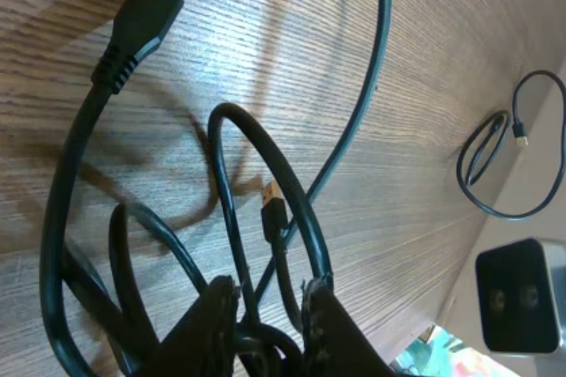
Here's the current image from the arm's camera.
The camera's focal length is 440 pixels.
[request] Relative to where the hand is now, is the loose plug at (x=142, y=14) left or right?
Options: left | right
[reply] left
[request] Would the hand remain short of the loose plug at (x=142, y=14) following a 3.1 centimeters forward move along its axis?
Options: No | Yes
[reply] Yes
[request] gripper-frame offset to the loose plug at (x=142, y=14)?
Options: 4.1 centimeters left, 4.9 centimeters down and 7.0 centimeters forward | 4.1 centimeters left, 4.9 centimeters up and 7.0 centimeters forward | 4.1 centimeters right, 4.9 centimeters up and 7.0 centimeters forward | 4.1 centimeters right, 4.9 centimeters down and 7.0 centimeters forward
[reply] 4.1 centimeters left, 4.9 centimeters up and 7.0 centimeters forward
